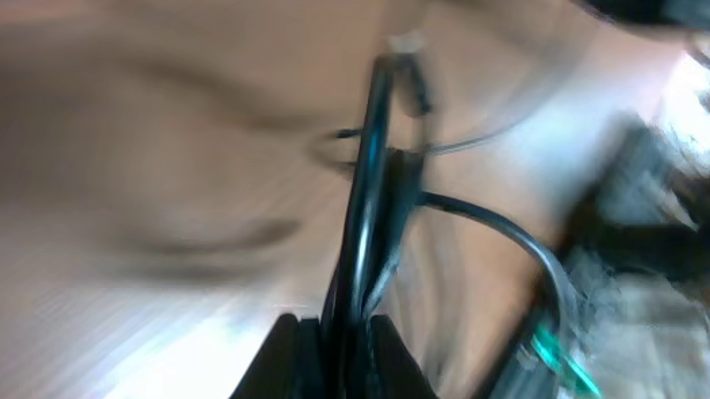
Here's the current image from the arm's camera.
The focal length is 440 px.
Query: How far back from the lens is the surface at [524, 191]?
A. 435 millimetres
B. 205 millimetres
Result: A
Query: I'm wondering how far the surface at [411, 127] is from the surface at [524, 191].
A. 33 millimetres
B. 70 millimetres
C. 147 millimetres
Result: C
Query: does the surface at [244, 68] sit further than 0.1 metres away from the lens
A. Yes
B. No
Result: A
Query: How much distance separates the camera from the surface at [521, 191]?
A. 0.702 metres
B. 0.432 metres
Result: B
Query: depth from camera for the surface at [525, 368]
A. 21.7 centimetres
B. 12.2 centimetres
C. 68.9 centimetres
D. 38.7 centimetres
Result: D
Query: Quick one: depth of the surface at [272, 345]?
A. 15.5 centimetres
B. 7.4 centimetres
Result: B
